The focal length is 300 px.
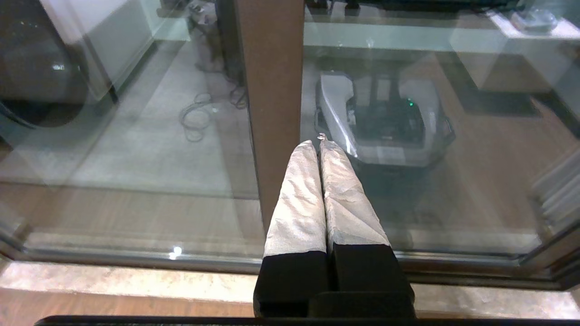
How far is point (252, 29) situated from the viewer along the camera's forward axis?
0.521ft

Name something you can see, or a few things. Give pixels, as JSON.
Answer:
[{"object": "brown post", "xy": [272, 81]}]
